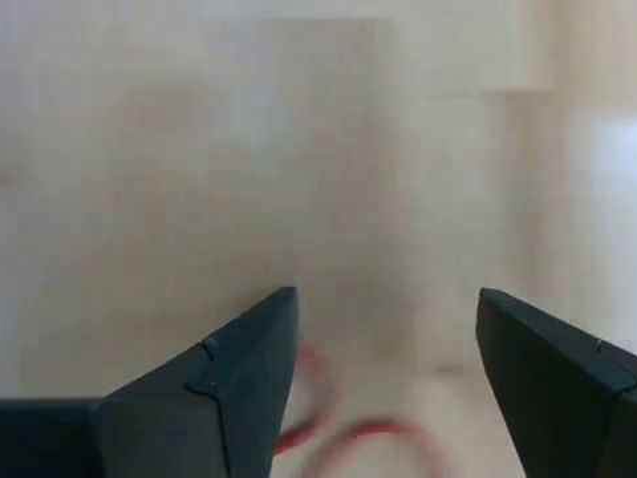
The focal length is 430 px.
The image puts pixel [445, 389] at a depth of 4.3 inches.
The real-world distance between pixel [125, 233] and pixel [445, 389] is approximately 3.3 inches.
Looking through the camera, pixel [15, 368] is about 3.6 inches away.
Depth-wise, of pixel [212, 145] and pixel [603, 288], the nearer is pixel [212, 145].
